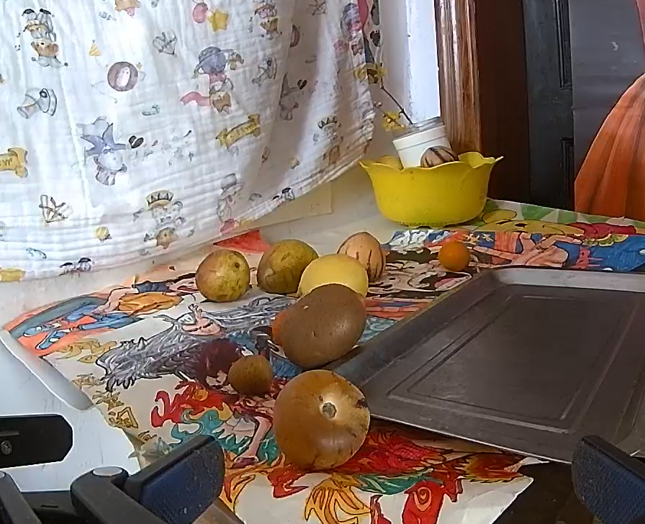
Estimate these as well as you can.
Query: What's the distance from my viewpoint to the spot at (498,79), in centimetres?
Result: Around 92.5 centimetres.
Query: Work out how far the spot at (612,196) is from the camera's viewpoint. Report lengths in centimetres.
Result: Its depth is about 95.0 centimetres.
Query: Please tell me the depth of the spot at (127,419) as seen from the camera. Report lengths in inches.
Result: It's about 11.8 inches away.
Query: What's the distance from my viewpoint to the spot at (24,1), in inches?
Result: It's about 18.0 inches away.
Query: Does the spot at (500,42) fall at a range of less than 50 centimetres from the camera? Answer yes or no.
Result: No.
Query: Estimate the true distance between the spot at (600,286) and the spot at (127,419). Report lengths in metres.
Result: 0.411 metres
